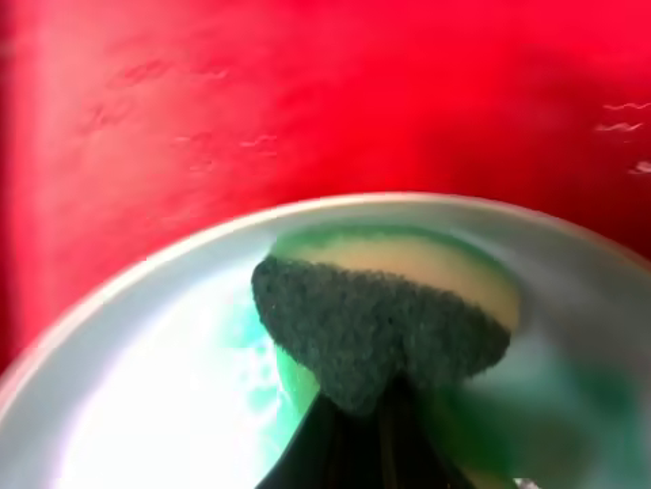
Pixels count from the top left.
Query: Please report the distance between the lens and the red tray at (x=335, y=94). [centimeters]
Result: Looks like 9.5 centimeters.
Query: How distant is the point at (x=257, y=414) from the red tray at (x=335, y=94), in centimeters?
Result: About 7.1 centimeters.
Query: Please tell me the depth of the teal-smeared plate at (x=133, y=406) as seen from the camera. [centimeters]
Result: About 9.4 centimeters.
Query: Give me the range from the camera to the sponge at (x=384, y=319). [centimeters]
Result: The camera is 8.0 centimeters from the sponge at (x=384, y=319).
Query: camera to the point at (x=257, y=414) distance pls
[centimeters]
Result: Its depth is about 9.5 centimeters.
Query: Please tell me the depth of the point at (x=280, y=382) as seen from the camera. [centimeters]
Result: 9.3 centimeters or so.
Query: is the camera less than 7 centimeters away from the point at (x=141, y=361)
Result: no
